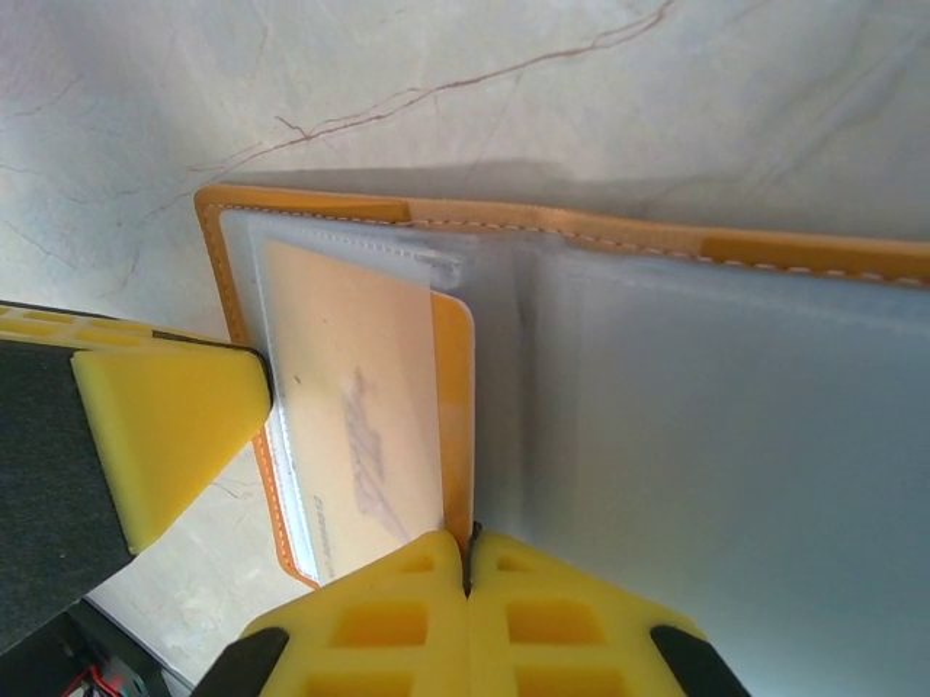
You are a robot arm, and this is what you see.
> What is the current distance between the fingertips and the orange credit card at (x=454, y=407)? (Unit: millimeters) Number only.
27
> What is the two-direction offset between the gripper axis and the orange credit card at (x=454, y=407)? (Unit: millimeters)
2 left / 26 up
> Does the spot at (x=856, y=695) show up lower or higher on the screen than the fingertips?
lower
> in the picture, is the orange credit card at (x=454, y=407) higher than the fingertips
yes
